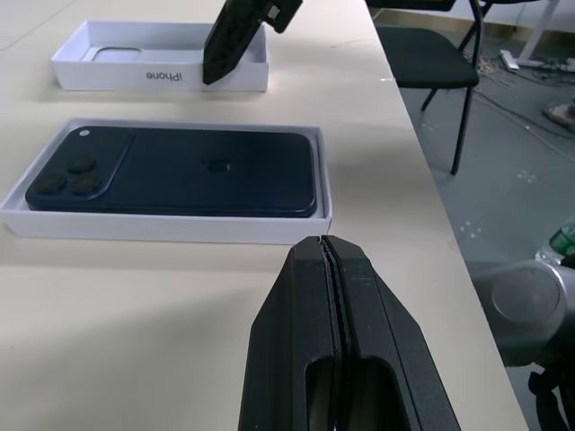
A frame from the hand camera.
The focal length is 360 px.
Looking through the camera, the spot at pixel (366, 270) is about 7.5 centimeters away.
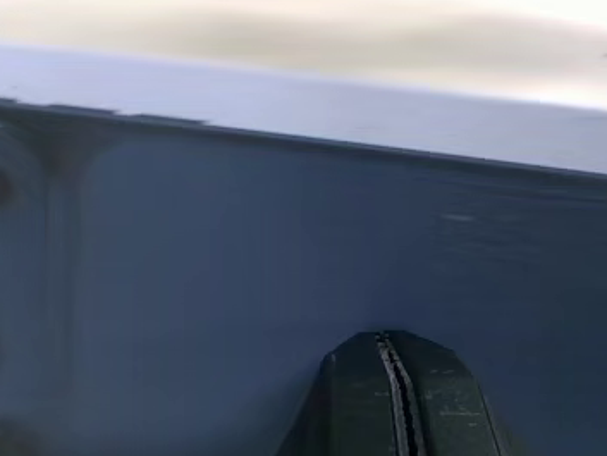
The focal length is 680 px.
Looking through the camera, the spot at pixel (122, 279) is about 10.2 centimeters away.
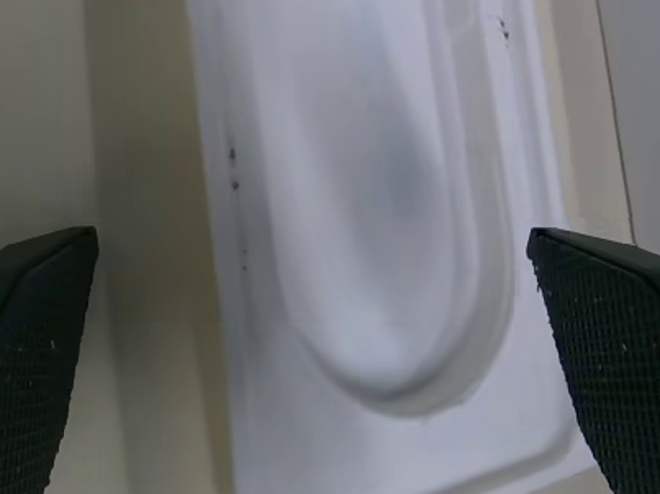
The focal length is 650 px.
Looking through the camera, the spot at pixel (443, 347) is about 14.0 centimeters away.
